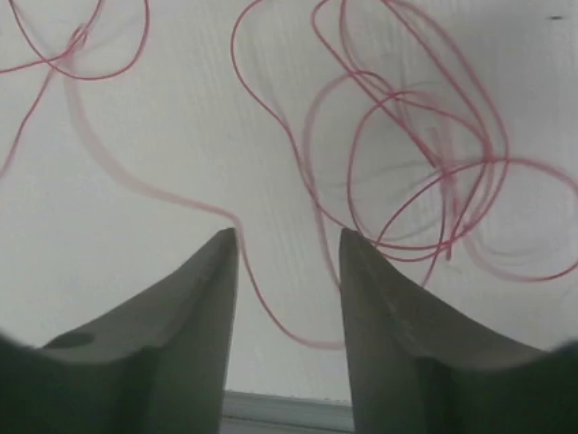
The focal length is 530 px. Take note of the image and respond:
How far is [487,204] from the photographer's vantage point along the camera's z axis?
229mm

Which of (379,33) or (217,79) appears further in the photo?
(217,79)

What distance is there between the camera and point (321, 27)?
23.5 cm

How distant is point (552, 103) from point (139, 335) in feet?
0.622

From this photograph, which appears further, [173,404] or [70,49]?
[70,49]

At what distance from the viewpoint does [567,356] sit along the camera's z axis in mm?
35

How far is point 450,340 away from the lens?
2.88 inches

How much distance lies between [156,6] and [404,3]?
0.420 ft

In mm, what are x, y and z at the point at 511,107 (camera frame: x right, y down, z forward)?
(91, -45, 211)

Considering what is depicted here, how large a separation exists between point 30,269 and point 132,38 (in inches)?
7.38

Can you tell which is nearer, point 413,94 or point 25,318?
point 413,94

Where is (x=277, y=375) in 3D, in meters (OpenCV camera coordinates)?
(-0.006, 0.092, 0.317)

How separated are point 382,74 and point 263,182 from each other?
0.270 feet

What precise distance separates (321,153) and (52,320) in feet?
0.805

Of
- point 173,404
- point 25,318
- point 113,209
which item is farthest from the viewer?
point 25,318

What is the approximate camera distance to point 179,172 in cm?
29.2

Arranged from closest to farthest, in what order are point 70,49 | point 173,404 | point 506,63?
1. point 173,404
2. point 506,63
3. point 70,49

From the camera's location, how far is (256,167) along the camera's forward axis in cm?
27.1

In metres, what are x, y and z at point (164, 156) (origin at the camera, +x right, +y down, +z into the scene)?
(-0.068, -0.034, 0.292)

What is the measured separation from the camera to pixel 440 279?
254 mm

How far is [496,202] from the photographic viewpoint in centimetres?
22.7

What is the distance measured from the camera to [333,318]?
288 mm

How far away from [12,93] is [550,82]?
0.299m
